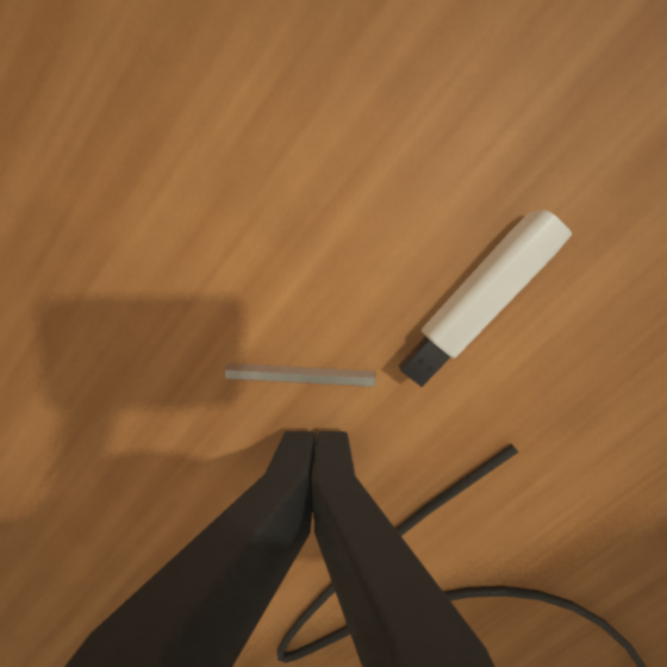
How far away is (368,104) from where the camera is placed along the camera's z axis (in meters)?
0.08

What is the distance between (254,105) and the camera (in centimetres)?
8.1

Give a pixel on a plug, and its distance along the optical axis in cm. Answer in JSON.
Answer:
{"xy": [486, 293], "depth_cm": 8.3}

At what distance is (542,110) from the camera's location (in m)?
0.08

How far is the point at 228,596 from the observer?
60mm

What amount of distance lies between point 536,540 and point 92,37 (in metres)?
0.20

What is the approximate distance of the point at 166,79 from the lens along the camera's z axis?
7.9 centimetres

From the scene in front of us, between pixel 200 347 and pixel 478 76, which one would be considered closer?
pixel 478 76

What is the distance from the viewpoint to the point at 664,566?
0.399 ft

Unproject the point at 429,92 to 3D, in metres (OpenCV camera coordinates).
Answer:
(0.024, -0.059, 0.080)

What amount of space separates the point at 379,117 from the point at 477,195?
0.106 ft

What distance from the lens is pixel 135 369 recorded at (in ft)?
0.33

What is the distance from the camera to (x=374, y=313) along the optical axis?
95 millimetres

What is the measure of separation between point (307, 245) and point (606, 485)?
12.9 centimetres

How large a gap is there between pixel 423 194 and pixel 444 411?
66 mm

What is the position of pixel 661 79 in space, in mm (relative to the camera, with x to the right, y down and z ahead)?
(80, -62, 78)
